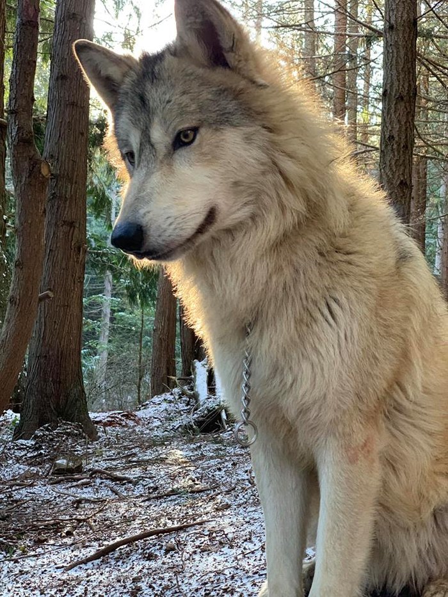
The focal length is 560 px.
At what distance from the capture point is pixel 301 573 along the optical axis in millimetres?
2617

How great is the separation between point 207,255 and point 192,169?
1.33 ft

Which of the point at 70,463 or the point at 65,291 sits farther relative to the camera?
the point at 65,291

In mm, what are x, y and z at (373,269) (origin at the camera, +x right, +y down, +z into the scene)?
(624, -123, 2340)

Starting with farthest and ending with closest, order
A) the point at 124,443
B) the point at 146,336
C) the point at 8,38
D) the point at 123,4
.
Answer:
the point at 146,336 → the point at 123,4 → the point at 8,38 → the point at 124,443

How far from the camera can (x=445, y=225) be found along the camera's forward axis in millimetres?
15055

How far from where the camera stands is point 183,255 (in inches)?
95.0

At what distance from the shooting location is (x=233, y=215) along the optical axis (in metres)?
2.37

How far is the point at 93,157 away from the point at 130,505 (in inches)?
315

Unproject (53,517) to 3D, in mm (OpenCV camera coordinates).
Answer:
(-1354, 1738, 4453)

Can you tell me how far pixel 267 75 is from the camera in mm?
2539

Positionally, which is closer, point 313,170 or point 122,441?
point 313,170

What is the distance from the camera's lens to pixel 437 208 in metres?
19.0

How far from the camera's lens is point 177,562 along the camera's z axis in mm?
3264

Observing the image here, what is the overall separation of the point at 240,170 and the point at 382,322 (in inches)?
33.8

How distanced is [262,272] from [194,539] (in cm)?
207

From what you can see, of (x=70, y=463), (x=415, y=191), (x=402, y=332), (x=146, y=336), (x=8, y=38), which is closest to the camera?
(x=402, y=332)

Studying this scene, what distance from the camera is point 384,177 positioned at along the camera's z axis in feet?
16.5

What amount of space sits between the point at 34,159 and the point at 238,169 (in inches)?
91.9

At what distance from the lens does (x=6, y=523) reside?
4297 millimetres

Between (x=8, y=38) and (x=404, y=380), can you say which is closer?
(x=404, y=380)

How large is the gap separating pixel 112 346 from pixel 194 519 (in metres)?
26.4

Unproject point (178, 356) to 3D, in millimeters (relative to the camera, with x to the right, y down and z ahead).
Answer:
(-2467, 3106, 30234)
